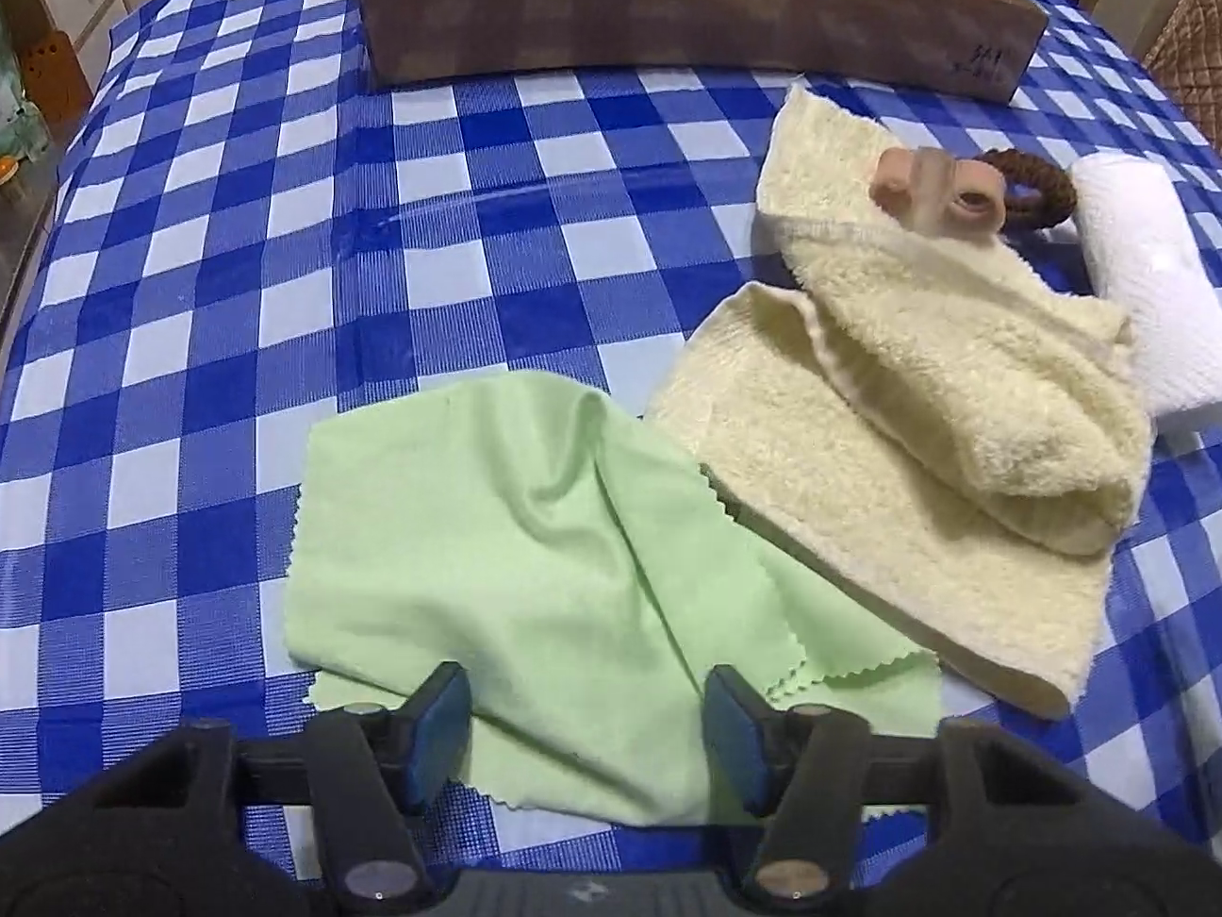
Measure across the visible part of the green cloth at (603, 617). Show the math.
Actual span ~ 10.0 cm
Edges: (501, 806), (690, 457)
Span in pixels = sqrt((690 - 501)**2 + (806 - 457)**2) = 397 px
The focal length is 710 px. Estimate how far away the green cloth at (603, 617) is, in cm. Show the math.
Depth = focal length * actual span / span in pixels = 710 * 10.0 / 397 = 17.9 cm
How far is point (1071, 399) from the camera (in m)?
0.167
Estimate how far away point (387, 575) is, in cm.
17.4
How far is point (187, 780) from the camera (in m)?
0.077
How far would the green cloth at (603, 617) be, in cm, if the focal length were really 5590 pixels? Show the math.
Depth = focal length * actual span / span in pixels = 5590 * 10.0 / 397 = 140.8 cm
